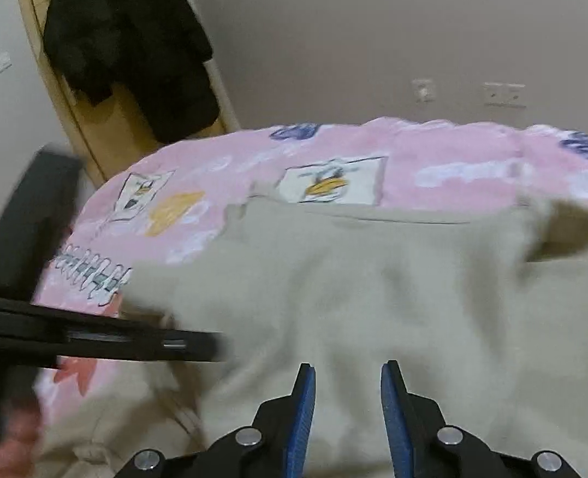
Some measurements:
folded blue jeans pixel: can't see any folded blue jeans
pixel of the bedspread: (450, 157)
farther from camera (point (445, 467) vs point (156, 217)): point (156, 217)
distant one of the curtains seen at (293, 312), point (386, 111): no curtains visible
